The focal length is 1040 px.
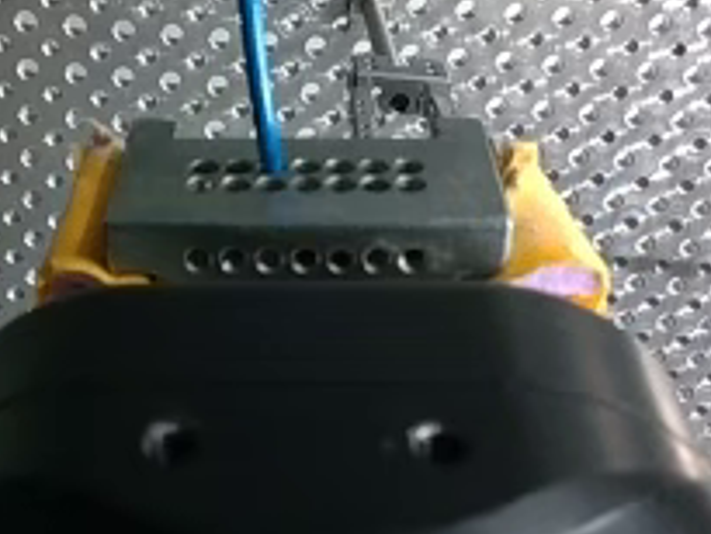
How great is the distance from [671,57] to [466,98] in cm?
8.5

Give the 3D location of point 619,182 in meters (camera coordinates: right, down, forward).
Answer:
(0.117, -0.038, 0.474)

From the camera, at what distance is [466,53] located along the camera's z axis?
441 millimetres

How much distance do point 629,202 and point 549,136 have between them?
5.1 centimetres

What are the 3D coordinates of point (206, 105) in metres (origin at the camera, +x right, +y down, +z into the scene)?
(-0.064, -0.069, 0.443)

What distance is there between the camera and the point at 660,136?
0.465 m

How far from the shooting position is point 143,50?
0.431 m

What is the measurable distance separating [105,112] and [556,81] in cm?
19.3

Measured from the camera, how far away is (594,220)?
48.3 cm

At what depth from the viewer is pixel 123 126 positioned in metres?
0.442

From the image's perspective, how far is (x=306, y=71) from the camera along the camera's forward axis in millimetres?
438

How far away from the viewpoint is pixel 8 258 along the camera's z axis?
0.472 meters

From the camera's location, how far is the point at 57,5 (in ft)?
1.366

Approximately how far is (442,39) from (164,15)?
11.5 cm

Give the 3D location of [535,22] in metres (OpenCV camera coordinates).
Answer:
(0.074, -0.101, 0.435)

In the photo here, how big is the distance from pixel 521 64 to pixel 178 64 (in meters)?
0.144

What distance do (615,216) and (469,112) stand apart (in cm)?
8.6

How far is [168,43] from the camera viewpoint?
42.8 centimetres
